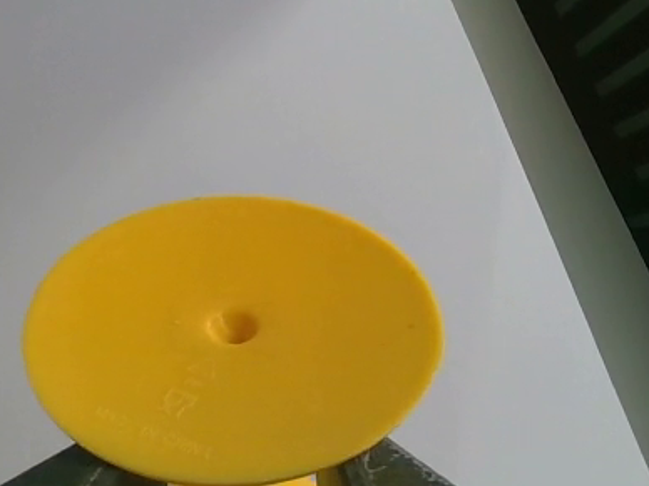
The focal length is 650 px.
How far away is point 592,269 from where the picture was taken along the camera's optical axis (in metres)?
2.19

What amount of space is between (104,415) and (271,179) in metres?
0.59

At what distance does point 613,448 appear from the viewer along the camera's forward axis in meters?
0.70

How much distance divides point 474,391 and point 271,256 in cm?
59.8

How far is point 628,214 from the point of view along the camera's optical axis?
2.29 meters

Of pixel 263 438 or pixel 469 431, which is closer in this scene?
pixel 263 438

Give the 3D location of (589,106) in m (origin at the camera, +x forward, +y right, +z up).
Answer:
(2.292, 0.892, 0.460)

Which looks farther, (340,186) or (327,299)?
(340,186)

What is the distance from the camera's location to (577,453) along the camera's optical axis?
27.18 inches

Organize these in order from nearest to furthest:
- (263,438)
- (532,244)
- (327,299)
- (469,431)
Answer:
(263,438) → (327,299) → (469,431) → (532,244)

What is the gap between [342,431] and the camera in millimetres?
96

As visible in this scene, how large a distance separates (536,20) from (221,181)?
203.7cm

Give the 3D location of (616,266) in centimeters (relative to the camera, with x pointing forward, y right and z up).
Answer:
(221.9, 96.4, -8.1)

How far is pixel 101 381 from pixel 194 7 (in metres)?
0.66

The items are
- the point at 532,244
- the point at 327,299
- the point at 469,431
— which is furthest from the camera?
the point at 532,244

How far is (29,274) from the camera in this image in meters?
0.61

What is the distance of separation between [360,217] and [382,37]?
7.96 inches

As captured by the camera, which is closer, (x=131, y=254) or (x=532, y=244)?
(x=131, y=254)

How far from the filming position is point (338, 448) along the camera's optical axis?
3.75 inches

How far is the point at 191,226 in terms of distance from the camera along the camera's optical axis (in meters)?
0.13

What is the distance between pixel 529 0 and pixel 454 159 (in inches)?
74.95

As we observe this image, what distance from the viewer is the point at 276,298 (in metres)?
0.12

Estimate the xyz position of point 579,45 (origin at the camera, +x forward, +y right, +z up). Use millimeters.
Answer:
(2252, 839, 649)
